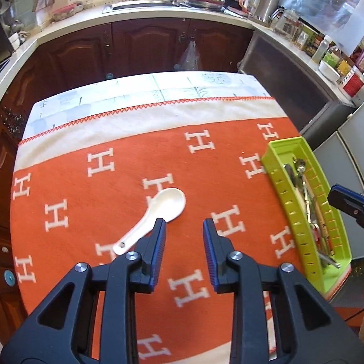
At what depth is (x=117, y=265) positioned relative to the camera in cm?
6.8

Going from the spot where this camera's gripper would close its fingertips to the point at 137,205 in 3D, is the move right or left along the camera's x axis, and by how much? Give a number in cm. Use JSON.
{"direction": "left", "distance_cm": 6.5}

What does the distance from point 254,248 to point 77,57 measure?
3.063ft

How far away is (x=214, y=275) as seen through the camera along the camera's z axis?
0.237ft

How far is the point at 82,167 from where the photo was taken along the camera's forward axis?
247 millimetres

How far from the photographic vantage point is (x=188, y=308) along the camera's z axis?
0.621ft

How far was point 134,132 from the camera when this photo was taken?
0.940 ft

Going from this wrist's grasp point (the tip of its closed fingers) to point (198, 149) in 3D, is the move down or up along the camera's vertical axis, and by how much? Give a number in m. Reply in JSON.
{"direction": "up", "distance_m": 0.085}

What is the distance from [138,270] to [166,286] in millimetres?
160

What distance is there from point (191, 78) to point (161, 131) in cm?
20.3

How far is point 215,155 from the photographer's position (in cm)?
29.1

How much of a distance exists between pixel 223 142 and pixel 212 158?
0.150 ft

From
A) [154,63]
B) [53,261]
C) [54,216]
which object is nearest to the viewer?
[53,261]

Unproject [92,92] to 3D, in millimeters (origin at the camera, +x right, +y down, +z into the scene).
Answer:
(-210, -207, 323)

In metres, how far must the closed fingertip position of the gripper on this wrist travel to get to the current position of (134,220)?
0.121

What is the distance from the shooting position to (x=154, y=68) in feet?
2.463

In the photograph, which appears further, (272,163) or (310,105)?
(310,105)

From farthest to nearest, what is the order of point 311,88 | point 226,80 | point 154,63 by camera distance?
point 154,63 > point 311,88 > point 226,80

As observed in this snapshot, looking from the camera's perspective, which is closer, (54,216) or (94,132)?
(54,216)

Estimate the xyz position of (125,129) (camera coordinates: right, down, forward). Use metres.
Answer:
(-0.101, -0.092, 0.286)

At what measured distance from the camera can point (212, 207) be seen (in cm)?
25.3

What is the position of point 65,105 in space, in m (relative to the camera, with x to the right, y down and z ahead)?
(-0.270, -0.174, 0.300)

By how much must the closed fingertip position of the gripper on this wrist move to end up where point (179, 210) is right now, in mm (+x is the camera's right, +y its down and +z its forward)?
(-6, 9, 103)

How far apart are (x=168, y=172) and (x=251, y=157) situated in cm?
15.8

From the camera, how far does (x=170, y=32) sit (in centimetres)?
58.5

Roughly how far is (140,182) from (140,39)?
0.740 meters

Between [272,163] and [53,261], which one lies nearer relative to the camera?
[53,261]
